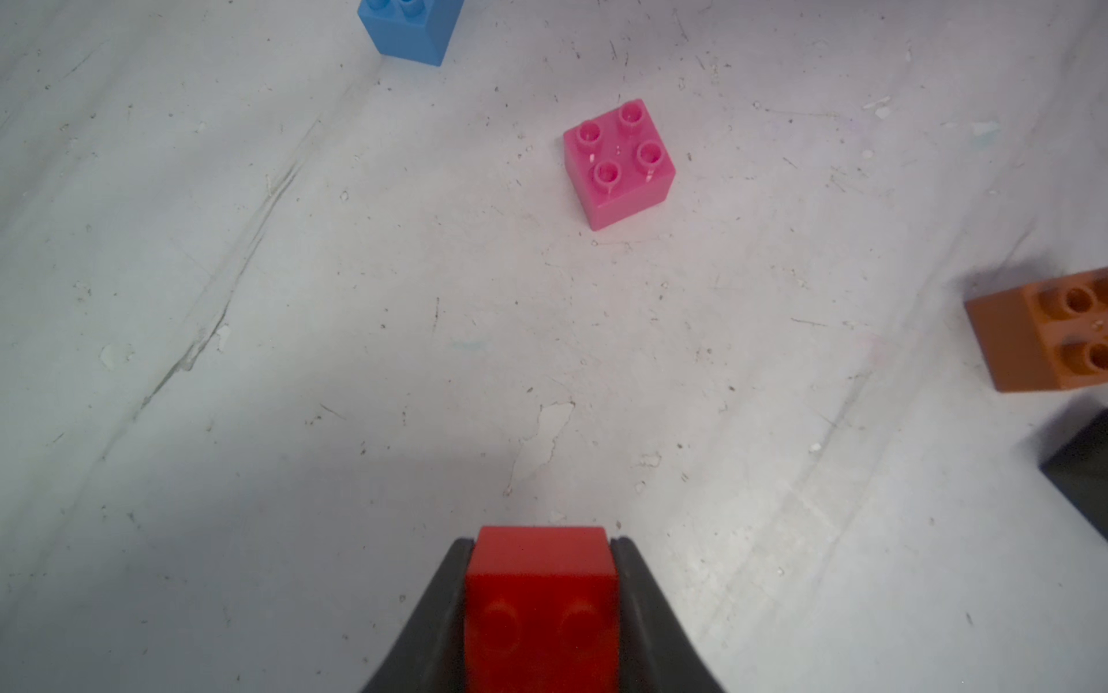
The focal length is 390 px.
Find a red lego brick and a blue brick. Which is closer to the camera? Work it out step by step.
Red lego brick: pixel (621, 169), depth ≈ 13.9 cm
Blue brick: pixel (410, 27), depth ≈ 16.0 cm
Compare the depths: 13.9 < 16.0
Closer to the camera: red lego brick
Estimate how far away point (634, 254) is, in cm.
15.3
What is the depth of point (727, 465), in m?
0.138
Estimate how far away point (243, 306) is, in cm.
16.7
